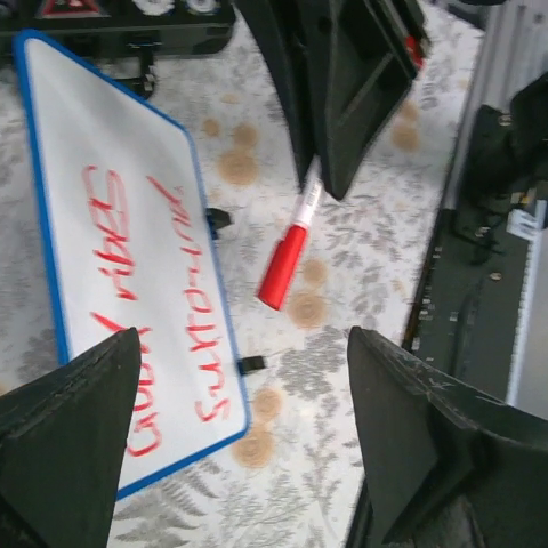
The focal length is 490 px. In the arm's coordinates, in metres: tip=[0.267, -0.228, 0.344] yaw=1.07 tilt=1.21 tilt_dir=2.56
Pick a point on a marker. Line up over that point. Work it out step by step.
Marker: pixel (287, 254)
Spot straight below the gripper: (185, 402)
Error right in the image ~ 0.032 m
Error up in the image ~ 0.055 m
Image right, in the arm's axes = (cos(yaw), sin(yaw)) = (cos(1.07), sin(1.07)) = (0.480, 0.877)
Image up, in the arm's axes = (-sin(yaw), cos(yaw)) = (-0.877, 0.480)
Move = error right * image right + error up * image up = 0.032 * (0.480, 0.877) + 0.055 * (-0.877, 0.480) = (-0.033, 0.054) m
Target = tip + move = (0.267, -0.228) + (-0.033, 0.054) = (0.234, -0.174) m
Distance to move = sqrt((-0.033)**2 + 0.054**2) = 0.063 m
Lined up before moving (within 0.02 m)? 0.063 >= 0.02, so no
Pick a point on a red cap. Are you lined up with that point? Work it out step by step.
Red cap: pixel (274, 288)
Spot straight below the gripper: (185, 402)
Error right in the image ~ 0.025 m
Error up in the image ~ 0.038 m
Image right, in the arm's axes = (cos(yaw), sin(yaw)) = (cos(1.07), sin(1.07)) = (0.480, 0.877)
Image up, in the arm's axes = (-sin(yaw), cos(yaw)) = (-0.877, 0.480)
Move = error right * image right + error up * image up = 0.025 * (0.480, 0.877) + 0.038 * (-0.877, 0.480) = (-0.021, 0.040) m
Target = tip + move = (0.267, -0.228) + (-0.021, 0.040) = (0.246, -0.188) m
Distance to move = sqrt((-0.021)**2 + 0.040**2) = 0.045 m
Lined up (within 0.02 m)? 0.045 >= 0.02, so no
